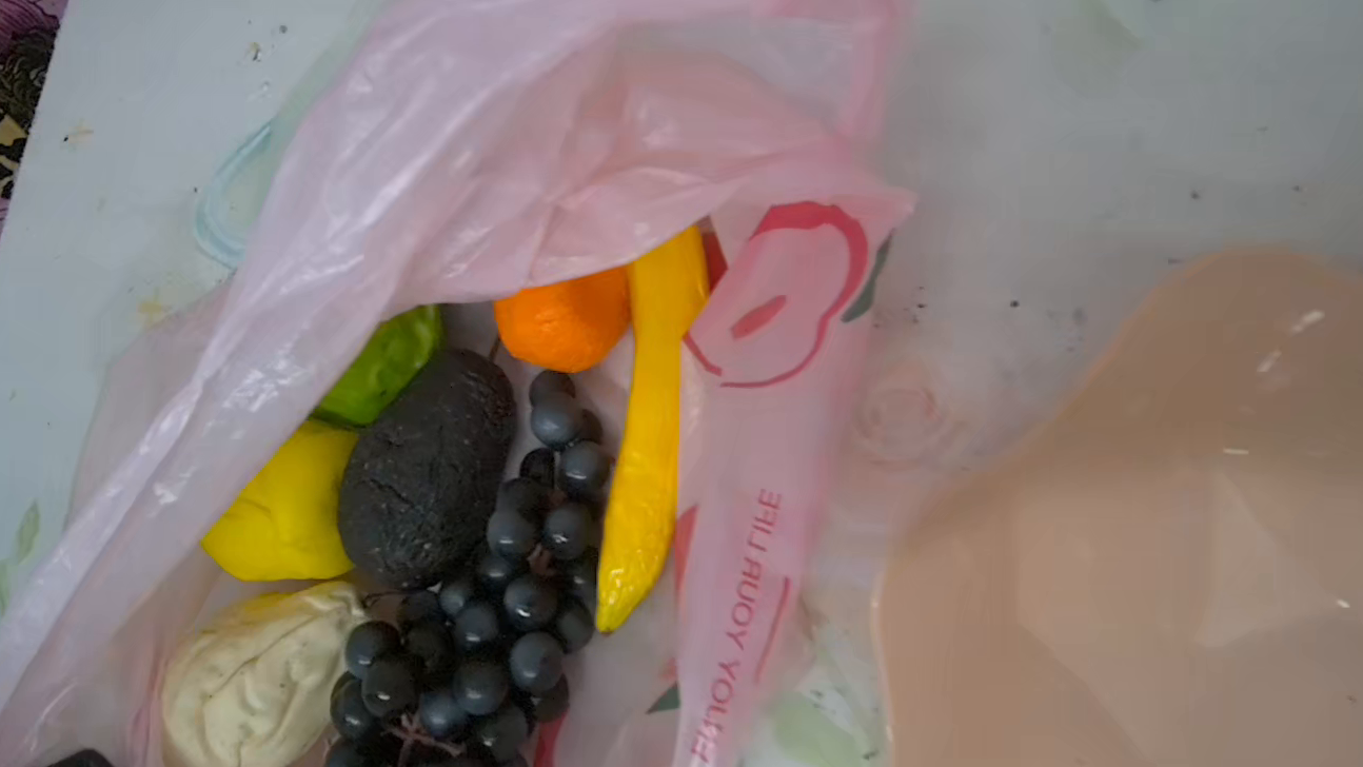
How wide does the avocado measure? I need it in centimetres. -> 5.3 cm.
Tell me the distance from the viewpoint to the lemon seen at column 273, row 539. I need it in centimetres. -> 26.9 cm.
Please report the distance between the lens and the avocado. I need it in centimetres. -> 25.8 cm.
